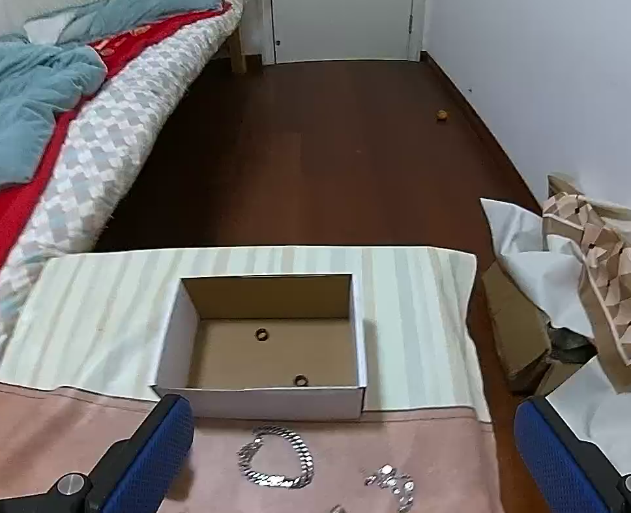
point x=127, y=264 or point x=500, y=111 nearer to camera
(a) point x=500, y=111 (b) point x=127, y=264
(b) point x=127, y=264
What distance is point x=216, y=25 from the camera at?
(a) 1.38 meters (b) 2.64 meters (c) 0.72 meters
(a) 1.38 meters
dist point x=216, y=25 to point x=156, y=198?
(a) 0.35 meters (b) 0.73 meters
(b) 0.73 meters
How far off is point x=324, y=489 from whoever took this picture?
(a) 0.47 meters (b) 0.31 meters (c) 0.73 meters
(b) 0.31 meters
